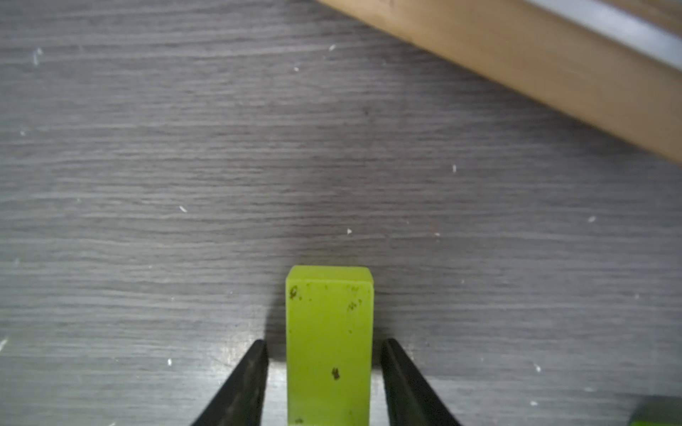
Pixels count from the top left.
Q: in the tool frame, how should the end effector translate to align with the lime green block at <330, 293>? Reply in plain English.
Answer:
Correction is 0.0 inches left and 1.3 inches up.
